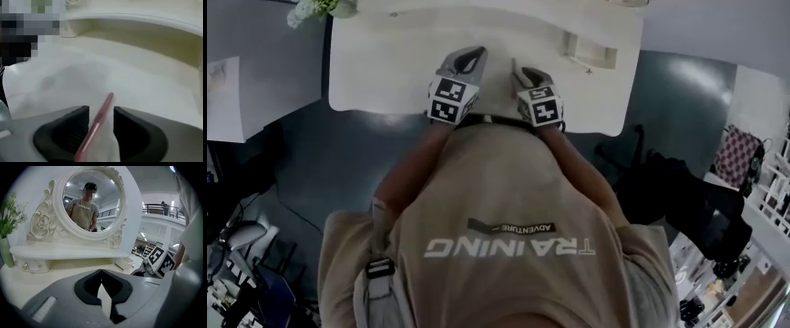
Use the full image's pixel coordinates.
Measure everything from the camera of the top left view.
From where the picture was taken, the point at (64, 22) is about 28.2 centimetres away.
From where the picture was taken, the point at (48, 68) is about 24.3 centimetres away.
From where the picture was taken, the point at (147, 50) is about 20.5 centimetres away.
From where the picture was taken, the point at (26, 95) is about 19.7 centimetres away.
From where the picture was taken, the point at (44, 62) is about 26.6 centimetres away.
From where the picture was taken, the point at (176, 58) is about 17.0 centimetres away.
